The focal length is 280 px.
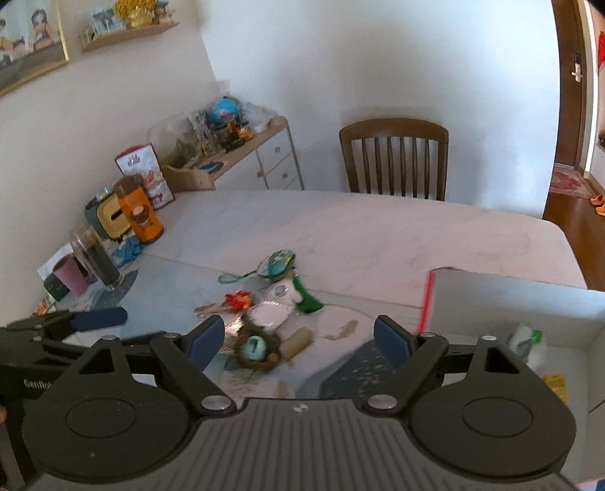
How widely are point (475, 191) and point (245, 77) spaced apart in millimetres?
1215

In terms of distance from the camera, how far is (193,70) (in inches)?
42.81

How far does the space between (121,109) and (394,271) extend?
1081mm

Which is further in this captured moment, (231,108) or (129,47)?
(231,108)

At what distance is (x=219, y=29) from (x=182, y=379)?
4.975ft

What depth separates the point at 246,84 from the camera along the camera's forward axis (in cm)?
120.0

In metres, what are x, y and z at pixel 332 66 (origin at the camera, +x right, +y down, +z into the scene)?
(0.137, -0.792, 1.009)

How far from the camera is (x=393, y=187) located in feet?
3.833

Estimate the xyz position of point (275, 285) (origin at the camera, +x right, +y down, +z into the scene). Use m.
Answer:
(-0.040, 0.050, 0.435)

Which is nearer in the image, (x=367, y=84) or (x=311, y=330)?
(x=311, y=330)

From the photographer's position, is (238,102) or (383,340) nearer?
(383,340)

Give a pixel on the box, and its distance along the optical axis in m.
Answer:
[510, 302], 0.254 m

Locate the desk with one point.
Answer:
(378, 234)

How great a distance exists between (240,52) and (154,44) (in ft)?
1.386

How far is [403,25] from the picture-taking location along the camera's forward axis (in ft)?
2.530

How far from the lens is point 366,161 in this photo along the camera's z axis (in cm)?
113.9

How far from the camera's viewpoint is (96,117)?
730mm

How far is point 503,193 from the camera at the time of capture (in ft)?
3.391

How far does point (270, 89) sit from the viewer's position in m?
1.182
